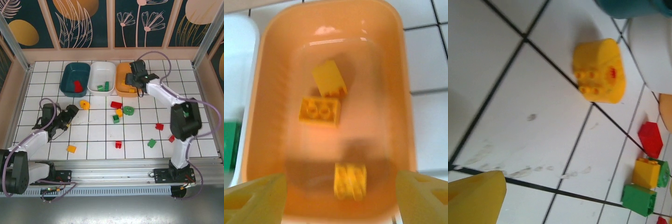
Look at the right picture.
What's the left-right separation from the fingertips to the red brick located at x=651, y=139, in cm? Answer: 10.2 cm right.
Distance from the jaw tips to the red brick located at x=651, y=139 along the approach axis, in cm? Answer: 17.6 cm.
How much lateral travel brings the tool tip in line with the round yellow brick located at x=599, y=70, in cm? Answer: 1.1 cm right.
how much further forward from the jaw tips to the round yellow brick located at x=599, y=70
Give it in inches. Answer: 3.6 in.
